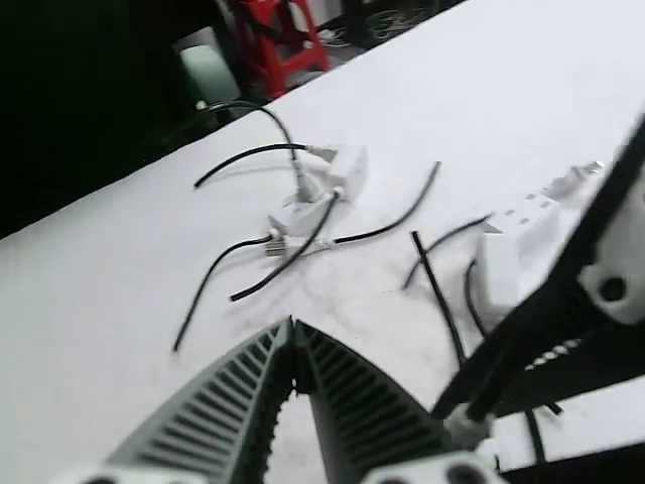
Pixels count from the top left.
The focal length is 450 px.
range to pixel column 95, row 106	0.521 m
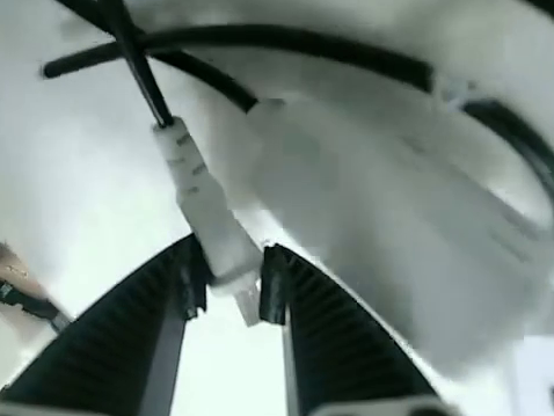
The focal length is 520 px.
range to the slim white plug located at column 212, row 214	0.121 m
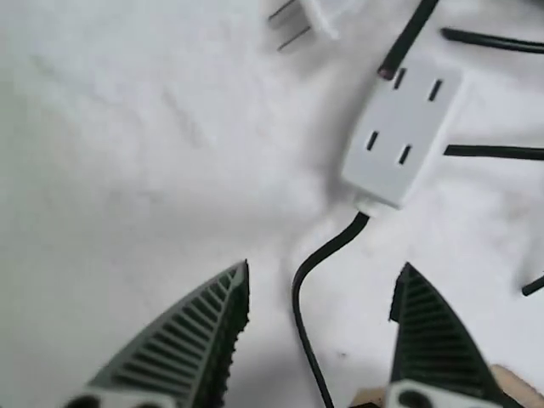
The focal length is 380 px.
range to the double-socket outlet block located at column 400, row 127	0.132 m
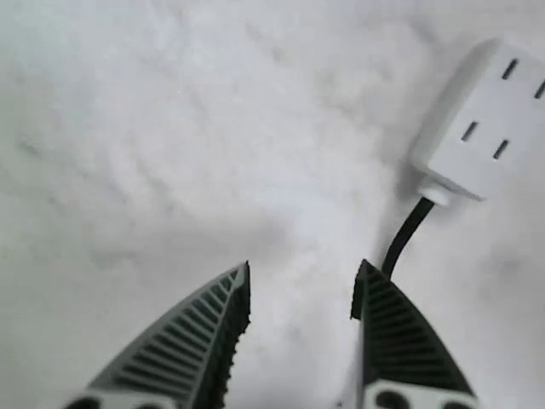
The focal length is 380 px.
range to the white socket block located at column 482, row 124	0.143 m
